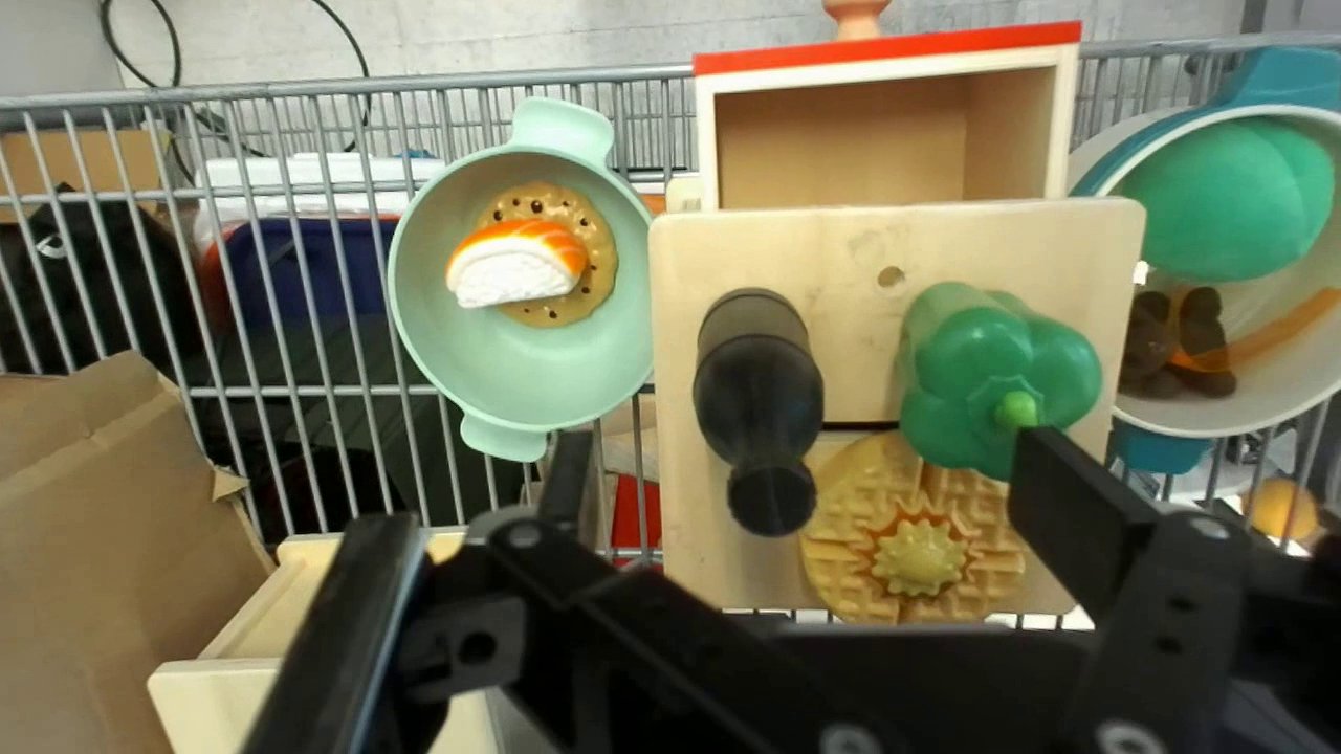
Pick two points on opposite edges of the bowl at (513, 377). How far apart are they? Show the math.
Actual span ≈ 11.8 cm
Edges: (460, 159), (617, 406)
Span in pixels = sqrt((617 - 460)^2 + (406 - 159)^2) = 293 px
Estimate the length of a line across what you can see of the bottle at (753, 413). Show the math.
Actual span ≈ 3.1 cm
Edges: (695, 413), (823, 413)
Span in pixels = 823 - 695 = 128 px
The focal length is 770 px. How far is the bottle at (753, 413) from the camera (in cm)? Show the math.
Depth = focal length * actual span / span in pixels = 770 * 3.1 / 128 = 18.6 cm
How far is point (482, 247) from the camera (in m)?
0.31
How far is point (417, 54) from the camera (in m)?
1.02
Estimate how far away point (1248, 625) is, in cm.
11.0
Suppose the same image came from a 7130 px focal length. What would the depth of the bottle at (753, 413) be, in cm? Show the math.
Depth = focal length * actual span / span in pixels = 7130 * 3.1 / 128 = 172.7 cm
